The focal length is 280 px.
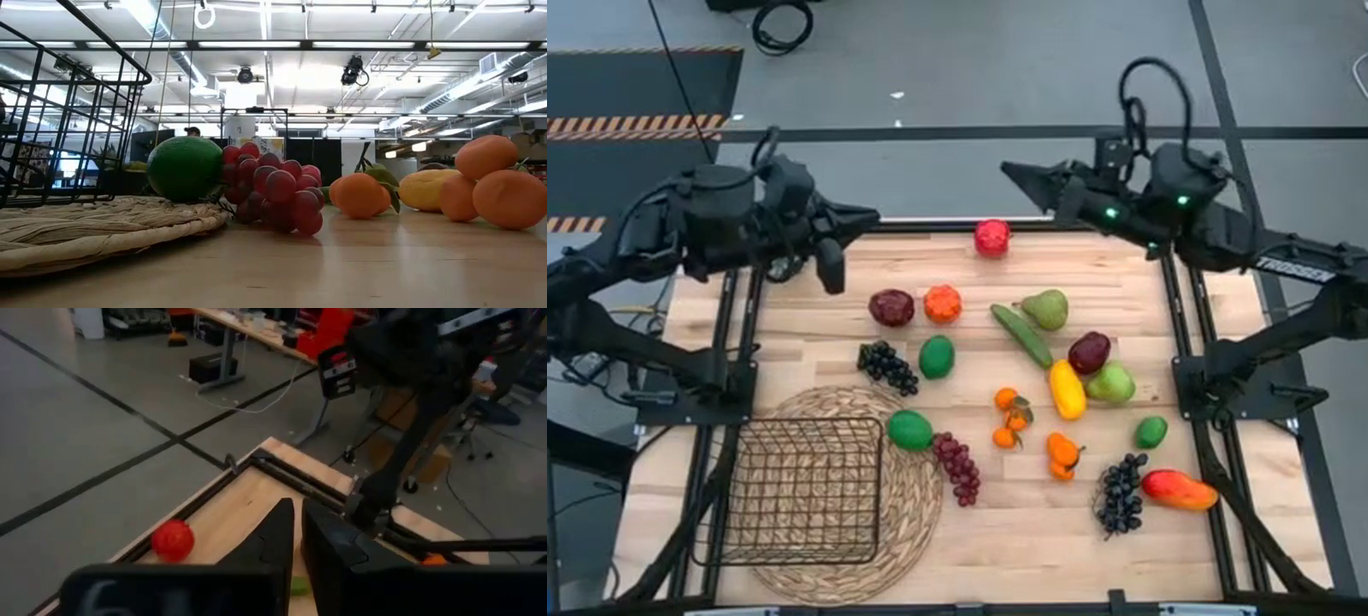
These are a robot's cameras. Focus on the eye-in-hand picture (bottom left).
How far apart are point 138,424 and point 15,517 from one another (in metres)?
1.06

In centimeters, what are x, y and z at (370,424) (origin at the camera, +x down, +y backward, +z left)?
(-37.2, -259.4, -89.2)

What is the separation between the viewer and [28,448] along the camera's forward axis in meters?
1.78

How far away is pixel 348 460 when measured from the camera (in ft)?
8.20

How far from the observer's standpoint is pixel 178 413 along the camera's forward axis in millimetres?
2516

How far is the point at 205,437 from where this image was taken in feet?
7.62

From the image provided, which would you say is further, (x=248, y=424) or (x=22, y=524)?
(x=248, y=424)

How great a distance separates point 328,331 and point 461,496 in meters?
1.88

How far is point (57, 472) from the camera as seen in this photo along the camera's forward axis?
168.6cm

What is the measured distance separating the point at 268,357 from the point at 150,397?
89.31 inches

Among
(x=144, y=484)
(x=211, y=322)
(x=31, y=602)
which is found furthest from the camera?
(x=211, y=322)

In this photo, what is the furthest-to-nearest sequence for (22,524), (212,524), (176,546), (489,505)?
(489,505) → (22,524) → (212,524) → (176,546)

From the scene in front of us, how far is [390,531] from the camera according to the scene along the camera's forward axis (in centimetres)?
75.0

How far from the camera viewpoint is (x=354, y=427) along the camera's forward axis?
3048 mm

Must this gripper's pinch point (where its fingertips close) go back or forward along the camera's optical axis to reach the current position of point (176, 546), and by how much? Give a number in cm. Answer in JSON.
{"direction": "forward", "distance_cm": 41.0}

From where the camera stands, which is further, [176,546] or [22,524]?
[22,524]

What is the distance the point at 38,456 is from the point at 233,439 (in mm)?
1338

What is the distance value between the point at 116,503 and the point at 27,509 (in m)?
0.42

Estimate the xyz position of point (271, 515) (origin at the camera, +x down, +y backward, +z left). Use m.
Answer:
(0.016, -0.088, 0.001)

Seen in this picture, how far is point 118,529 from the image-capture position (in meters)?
1.49

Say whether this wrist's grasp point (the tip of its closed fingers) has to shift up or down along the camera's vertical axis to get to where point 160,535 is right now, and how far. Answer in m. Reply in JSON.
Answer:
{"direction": "down", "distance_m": 0.115}

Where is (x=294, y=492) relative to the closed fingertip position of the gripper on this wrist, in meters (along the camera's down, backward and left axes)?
(0.063, -0.703, -0.046)

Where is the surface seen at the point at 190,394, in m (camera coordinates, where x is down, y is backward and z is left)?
(-0.714, -2.834, 0.875)

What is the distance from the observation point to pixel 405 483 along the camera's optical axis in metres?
2.42

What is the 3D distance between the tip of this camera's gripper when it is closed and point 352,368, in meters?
0.25

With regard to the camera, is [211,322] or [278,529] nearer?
[278,529]

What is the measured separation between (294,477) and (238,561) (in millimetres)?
800
